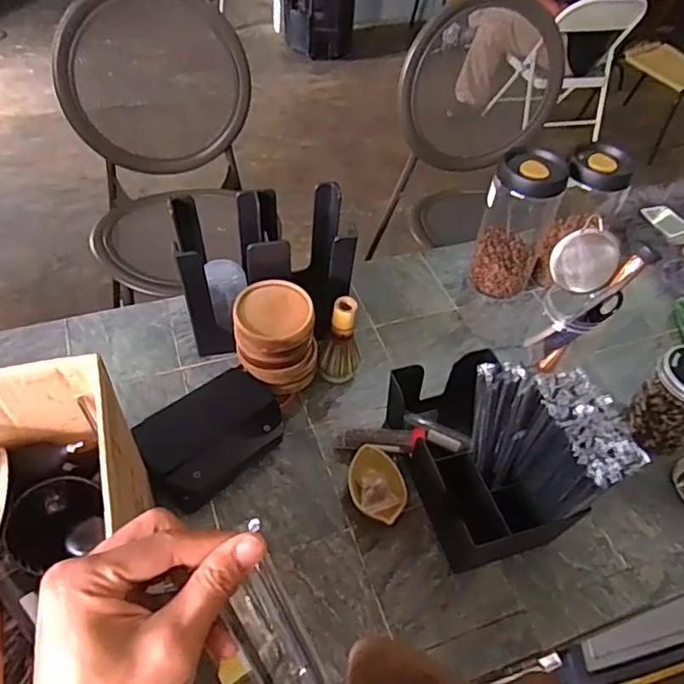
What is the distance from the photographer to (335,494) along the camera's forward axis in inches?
28.20

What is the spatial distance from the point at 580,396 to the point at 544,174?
41.5cm

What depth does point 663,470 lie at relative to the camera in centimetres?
77.4

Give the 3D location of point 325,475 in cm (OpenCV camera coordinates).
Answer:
(-2.1, 17.2, 73.3)

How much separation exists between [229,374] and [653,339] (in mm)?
699

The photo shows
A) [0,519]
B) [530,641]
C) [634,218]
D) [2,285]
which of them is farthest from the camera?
[2,285]

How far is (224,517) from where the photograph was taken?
68.7 centimetres

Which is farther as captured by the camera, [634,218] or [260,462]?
[634,218]

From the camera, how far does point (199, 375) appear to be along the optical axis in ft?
2.72

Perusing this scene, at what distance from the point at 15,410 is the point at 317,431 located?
0.37 meters

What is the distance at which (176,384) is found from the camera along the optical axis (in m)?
0.81

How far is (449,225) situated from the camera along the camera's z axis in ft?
4.50

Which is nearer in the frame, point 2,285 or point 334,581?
point 334,581

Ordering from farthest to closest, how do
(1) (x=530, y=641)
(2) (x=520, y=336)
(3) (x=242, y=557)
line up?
1. (2) (x=520, y=336)
2. (1) (x=530, y=641)
3. (3) (x=242, y=557)

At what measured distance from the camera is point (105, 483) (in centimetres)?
43.8

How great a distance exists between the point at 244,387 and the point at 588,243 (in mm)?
507

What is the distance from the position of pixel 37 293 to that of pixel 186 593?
7.980 ft

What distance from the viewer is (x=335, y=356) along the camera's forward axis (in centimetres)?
78.9

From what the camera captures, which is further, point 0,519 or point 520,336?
point 520,336

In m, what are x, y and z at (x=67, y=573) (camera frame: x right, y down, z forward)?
(-0.120, 0.101, 0.249)

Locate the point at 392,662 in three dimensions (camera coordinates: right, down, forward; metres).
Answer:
(0.029, 0.187, 0.332)

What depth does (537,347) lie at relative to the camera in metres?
0.88

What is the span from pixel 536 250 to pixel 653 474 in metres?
0.40
